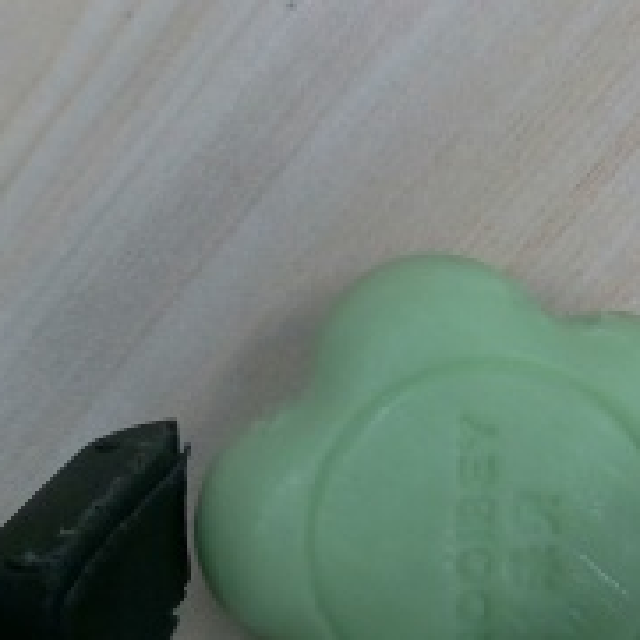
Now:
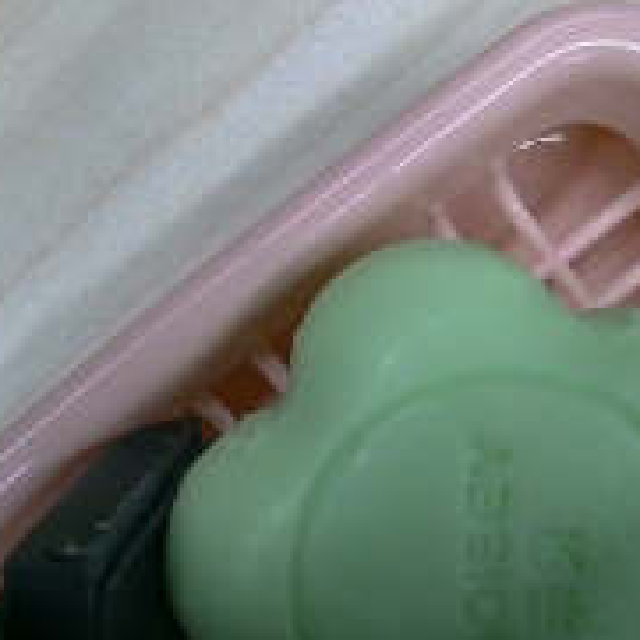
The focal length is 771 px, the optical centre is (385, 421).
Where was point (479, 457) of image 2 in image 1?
moved
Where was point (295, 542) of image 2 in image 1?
moved
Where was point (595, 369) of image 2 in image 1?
moved
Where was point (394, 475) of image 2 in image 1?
moved
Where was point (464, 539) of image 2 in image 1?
moved
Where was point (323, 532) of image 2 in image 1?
moved
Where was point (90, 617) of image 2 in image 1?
on the gripper
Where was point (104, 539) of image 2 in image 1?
on the gripper
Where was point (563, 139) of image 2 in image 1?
out of view
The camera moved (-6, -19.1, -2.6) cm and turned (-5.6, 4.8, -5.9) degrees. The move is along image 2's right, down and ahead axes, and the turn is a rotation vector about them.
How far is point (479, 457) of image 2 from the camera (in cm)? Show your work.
Match in image 1: it moved, so can't triangulate
Depth by eye ≈ 6.5 cm
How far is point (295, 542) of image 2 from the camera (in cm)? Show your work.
Match in image 1: it moved, so can't triangulate
Depth by eye ≈ 6.6 cm
